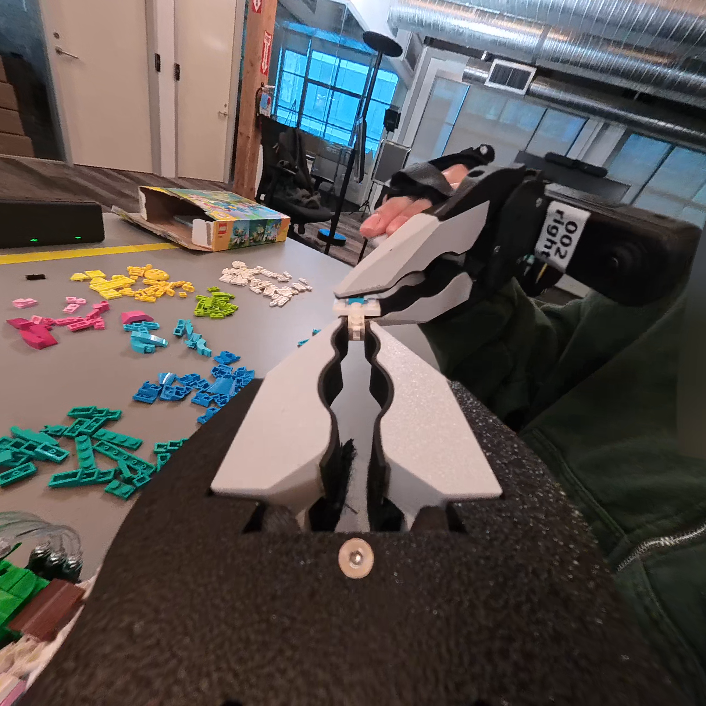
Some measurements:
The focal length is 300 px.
> What's the camera's distance to the spot at (268, 385) in millimetres?
92 mm
> What is the range offset of the spot at (267, 274) behind the spot at (193, 455) in millimetres?
496 mm
> For this image, determine the depth of the spot at (478, 470). Give it in millimetres.
68 mm
> How far away from the viewer does the spot at (665, 698) sit in millimetres?
40 mm
> Determine whether the spot at (15, 25) is positioned farther from the camera than the spot at (205, 241).
Yep
> How far are the spot at (205, 241) and the spot at (268, 385) from each other in millimetres?
586 mm
> What's the length of the vector from the spot at (193, 455) to the spot at (15, 25) in millimetres?
4446 mm
